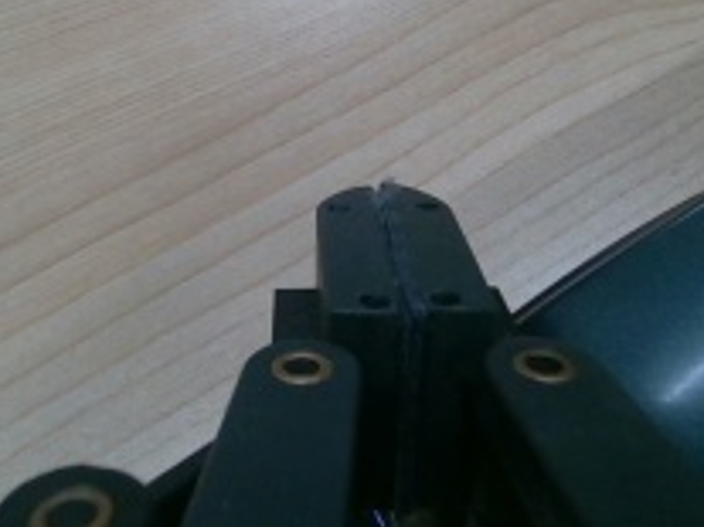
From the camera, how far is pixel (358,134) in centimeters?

~18.1cm

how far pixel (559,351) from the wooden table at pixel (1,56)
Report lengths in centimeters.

~17.4cm

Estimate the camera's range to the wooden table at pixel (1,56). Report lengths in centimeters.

~19.0cm

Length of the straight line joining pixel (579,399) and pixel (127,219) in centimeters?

~12.3cm

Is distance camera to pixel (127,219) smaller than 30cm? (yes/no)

Yes

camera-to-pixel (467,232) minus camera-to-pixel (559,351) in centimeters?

~8.9cm

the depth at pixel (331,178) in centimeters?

~17.4cm

